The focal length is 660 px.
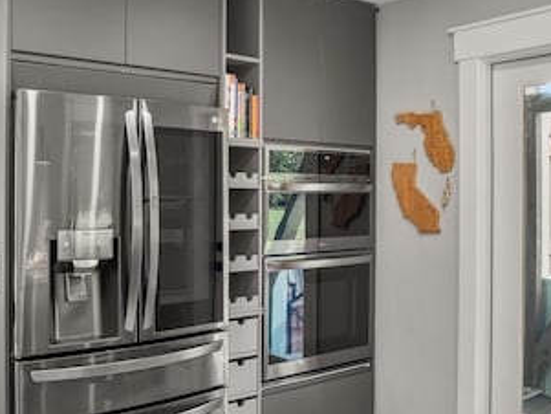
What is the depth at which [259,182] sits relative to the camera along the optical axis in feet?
10.0

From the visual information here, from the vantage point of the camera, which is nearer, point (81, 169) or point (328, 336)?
point (81, 169)

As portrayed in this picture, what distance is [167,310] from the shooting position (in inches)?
101

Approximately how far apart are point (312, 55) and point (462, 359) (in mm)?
1650

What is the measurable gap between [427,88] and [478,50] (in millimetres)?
322

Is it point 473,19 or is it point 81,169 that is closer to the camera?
point 81,169

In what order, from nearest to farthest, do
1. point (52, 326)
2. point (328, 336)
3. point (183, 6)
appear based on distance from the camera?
1. point (52, 326)
2. point (183, 6)
3. point (328, 336)

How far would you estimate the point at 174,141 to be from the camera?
261 centimetres

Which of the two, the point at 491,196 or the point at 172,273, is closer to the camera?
the point at 172,273

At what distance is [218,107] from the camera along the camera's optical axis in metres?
2.92

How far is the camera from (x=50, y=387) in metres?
2.26

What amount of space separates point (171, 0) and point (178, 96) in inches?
15.2

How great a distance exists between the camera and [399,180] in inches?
139

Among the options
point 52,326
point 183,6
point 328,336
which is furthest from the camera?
point 328,336

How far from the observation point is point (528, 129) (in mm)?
3140

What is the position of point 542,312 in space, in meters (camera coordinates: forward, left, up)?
(3.08, -1.19, -0.48)

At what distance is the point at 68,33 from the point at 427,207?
1.92m

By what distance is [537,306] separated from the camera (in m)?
3.10

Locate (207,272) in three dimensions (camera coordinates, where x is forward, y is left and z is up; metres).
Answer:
(2.73, 0.29, -0.27)

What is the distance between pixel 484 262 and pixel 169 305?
1536 millimetres

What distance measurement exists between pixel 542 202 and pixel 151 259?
1785 mm

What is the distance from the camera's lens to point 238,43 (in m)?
3.22

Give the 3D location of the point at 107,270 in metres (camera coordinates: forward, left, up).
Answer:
(2.39, 0.63, -0.23)
